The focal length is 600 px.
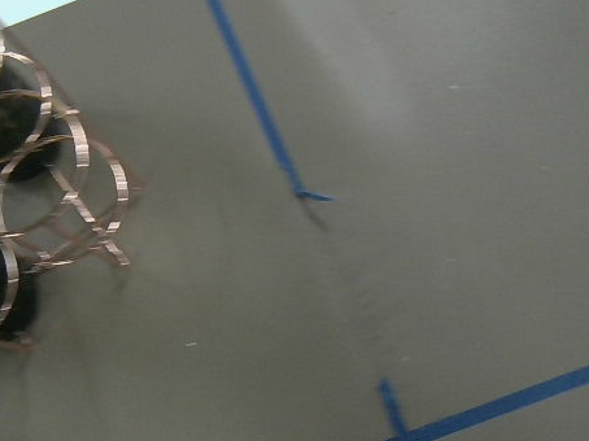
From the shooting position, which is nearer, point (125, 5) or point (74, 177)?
point (74, 177)

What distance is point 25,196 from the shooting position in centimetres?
44.0

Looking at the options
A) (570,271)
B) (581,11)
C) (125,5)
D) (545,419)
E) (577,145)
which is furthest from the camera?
(125,5)

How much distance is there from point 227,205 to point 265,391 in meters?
0.132

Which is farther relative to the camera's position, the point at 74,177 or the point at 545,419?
the point at 74,177

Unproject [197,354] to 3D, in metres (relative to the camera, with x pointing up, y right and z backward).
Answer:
(-0.089, -0.064, -0.395)

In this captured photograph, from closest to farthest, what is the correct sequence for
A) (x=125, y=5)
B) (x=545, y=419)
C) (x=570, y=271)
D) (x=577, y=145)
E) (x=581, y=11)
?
(x=545, y=419)
(x=570, y=271)
(x=577, y=145)
(x=581, y=11)
(x=125, y=5)

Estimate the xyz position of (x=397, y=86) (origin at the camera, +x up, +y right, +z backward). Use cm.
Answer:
(9.7, 7.4, -44.7)

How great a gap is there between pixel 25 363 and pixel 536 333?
0.338 meters

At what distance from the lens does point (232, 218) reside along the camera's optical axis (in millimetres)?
424

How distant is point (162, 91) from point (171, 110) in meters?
0.019

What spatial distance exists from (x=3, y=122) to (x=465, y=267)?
0.318 metres

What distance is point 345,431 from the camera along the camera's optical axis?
1.224ft

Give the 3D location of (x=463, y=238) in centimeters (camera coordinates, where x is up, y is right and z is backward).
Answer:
(-1.2, 11.3, -40.8)

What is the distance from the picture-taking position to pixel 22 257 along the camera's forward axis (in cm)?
41.6

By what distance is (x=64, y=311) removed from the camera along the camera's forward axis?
410 millimetres

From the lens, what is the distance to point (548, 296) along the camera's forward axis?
0.392 m

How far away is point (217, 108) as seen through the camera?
452 millimetres

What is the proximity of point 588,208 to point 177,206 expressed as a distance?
0.278 meters

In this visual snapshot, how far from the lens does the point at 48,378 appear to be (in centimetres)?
39.6

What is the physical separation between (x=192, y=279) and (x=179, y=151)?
3.85 inches

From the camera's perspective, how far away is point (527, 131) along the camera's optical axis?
429 millimetres

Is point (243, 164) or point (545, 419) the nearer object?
point (545, 419)
